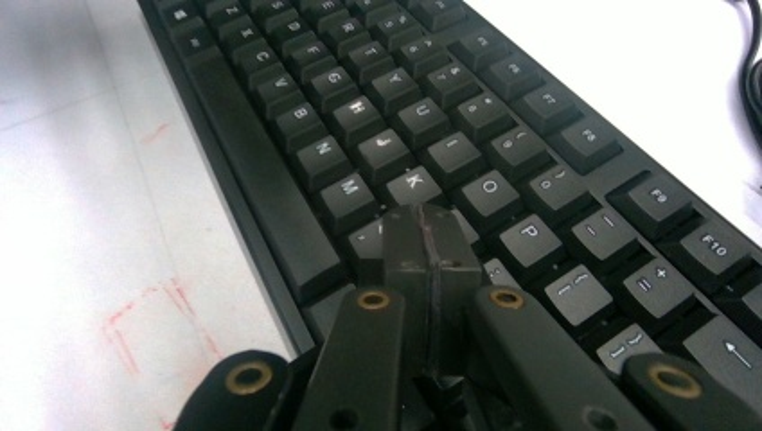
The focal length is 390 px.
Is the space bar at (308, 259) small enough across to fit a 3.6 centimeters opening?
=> Yes.
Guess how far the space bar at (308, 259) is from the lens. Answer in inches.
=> Approx. 4.6 inches.
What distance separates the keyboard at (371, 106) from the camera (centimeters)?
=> Approx. 14.1 centimeters.
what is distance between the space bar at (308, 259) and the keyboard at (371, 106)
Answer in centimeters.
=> Approx. 6.1 centimeters.
